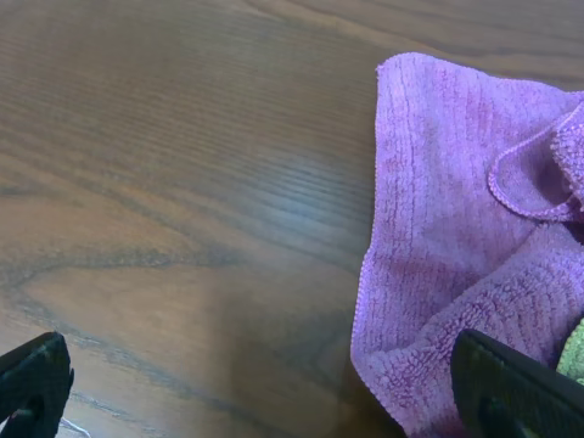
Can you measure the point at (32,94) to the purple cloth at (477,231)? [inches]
distance from the point at (32,94) to the purple cloth at (477,231) is roughly 10.4 in
